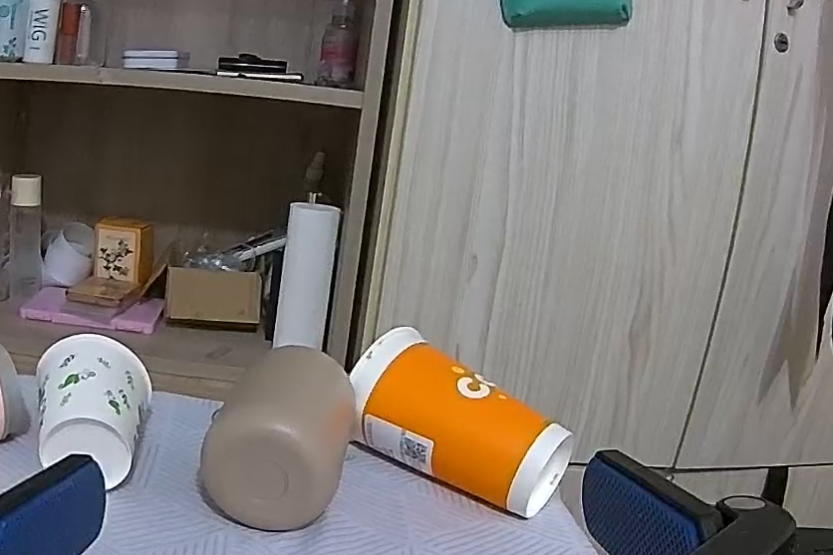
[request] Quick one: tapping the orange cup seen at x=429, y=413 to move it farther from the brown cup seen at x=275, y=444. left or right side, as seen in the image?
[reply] left
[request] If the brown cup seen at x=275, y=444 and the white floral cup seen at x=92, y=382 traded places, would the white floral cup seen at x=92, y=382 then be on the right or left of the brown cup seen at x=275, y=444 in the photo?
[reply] right
